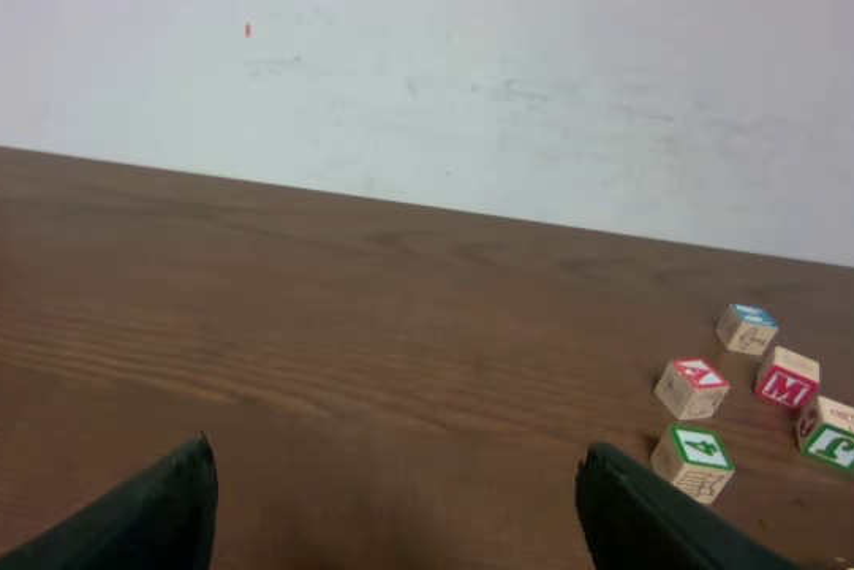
Do I correct left or right to get aligned with the cube located at (691, 388)?
A: right
B: left
-> A
Is the block located at (691, 461) left or right of the gripper, and by how much?
A: 16 cm right
B: 16 cm left
-> A
Does the TCP fall short of the block located at (691, 461) after 7 cm along its heading?
A: No
B: Yes
-> B
